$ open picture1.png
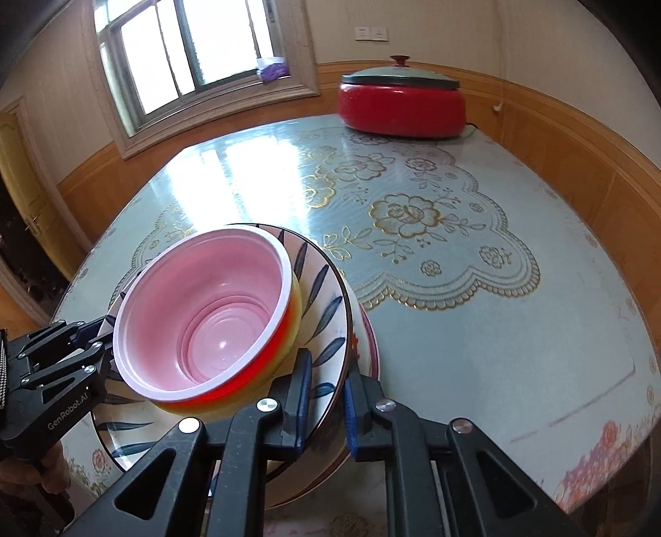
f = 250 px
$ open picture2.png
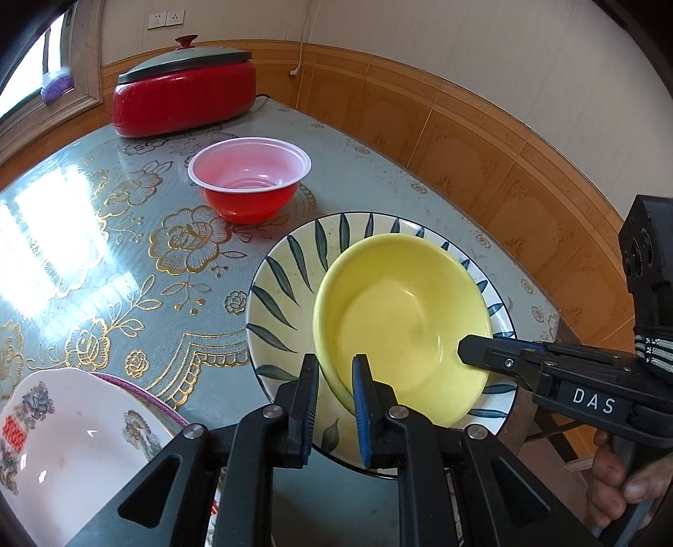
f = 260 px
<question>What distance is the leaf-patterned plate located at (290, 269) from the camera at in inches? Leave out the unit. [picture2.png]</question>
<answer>6.4</answer>
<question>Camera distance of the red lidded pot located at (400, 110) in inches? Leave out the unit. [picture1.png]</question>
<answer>16.3</answer>
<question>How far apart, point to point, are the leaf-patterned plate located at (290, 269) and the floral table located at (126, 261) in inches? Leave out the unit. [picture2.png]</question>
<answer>6.7</answer>
